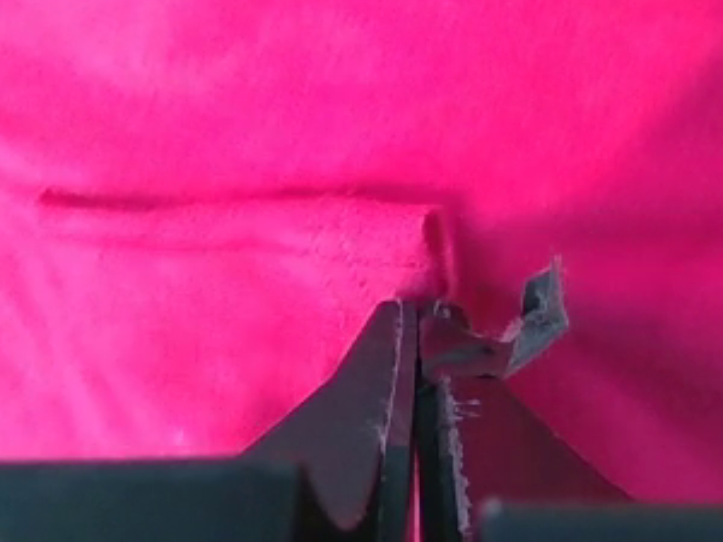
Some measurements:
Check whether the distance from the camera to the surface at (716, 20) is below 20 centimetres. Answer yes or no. Yes.
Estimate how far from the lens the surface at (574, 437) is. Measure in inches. The camera is 5.8 inches from the surface at (574, 437).
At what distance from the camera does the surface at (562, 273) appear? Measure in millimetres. Around 141 millimetres.
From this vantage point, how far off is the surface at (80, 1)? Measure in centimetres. Roughly 16.7 centimetres from the viewpoint.
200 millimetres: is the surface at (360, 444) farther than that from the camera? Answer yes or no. No.
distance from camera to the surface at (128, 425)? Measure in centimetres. It's about 19.2 centimetres away.
